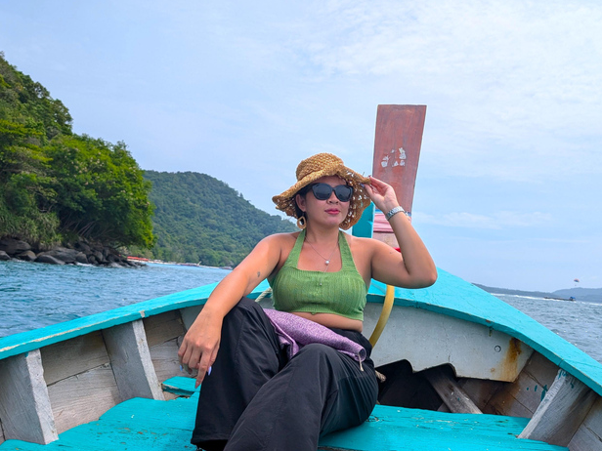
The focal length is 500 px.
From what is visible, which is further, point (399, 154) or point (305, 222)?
point (399, 154)

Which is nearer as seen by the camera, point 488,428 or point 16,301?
point 488,428

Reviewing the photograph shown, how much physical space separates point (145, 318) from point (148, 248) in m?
37.9

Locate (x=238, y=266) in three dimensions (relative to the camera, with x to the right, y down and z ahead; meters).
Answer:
(-0.22, 0.14, 1.73)

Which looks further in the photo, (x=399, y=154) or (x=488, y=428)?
(x=399, y=154)

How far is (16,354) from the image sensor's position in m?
1.49

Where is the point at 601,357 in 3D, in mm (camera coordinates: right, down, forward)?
(5901, 2610, 10187)

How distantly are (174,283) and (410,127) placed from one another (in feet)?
65.1

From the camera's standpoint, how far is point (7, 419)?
5.10 ft

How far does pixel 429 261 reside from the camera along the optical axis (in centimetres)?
190

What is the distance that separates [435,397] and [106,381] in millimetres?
1973

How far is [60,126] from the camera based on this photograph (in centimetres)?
4114

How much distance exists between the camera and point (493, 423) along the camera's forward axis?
6.67ft

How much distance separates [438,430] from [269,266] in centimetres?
87

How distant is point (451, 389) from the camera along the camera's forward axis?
2.69 meters

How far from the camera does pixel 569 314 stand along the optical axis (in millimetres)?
28473

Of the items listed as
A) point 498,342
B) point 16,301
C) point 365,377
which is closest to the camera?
point 365,377

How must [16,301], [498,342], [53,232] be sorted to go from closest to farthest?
1. [498,342]
2. [16,301]
3. [53,232]

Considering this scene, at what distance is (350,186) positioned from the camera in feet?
6.72

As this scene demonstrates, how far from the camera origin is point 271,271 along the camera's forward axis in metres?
1.97

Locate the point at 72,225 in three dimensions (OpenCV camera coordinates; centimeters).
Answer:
(-1541, -3, 3290)

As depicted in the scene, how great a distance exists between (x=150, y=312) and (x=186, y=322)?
1.50ft

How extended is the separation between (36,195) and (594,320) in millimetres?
31440
